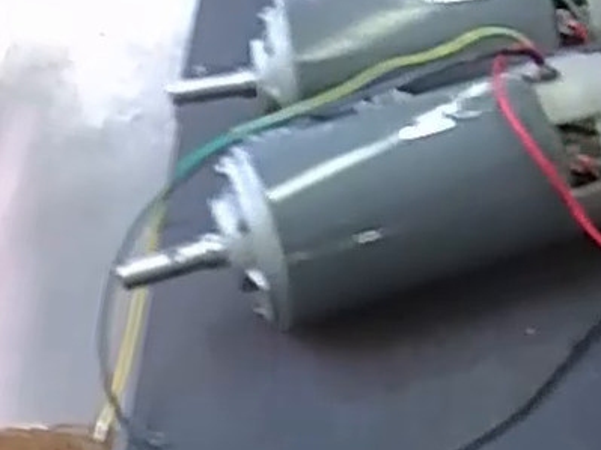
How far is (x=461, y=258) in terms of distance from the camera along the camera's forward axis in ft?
1.604

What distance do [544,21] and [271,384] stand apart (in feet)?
0.737

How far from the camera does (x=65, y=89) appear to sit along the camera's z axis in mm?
1932

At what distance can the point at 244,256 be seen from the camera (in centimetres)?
46.6

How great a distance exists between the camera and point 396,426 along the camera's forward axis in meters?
0.450

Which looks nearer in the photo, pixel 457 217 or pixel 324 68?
pixel 457 217

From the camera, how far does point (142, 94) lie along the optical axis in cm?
196.2

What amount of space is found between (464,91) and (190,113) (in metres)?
0.168

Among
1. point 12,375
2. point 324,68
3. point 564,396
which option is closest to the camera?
point 564,396

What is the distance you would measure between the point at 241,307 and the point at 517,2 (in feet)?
0.678

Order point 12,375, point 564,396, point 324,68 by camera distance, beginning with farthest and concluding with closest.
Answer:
point 12,375 > point 324,68 > point 564,396

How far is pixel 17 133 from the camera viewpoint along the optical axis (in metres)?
1.891

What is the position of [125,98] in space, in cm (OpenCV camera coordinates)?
(-30.4, -22.2, 193.8)

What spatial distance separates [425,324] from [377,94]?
0.105 meters

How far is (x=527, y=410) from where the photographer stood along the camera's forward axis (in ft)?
1.477

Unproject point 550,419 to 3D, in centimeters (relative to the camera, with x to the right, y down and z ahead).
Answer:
(10.3, 8.0, 44.6)

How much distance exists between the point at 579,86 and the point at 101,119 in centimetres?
153.8

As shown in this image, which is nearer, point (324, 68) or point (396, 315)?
point (396, 315)

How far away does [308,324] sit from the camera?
0.490m

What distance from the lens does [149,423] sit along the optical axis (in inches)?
18.00

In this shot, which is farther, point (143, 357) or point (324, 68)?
point (324, 68)

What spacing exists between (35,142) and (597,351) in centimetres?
153.6

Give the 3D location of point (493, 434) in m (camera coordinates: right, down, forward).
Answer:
(0.079, 0.086, 0.443)
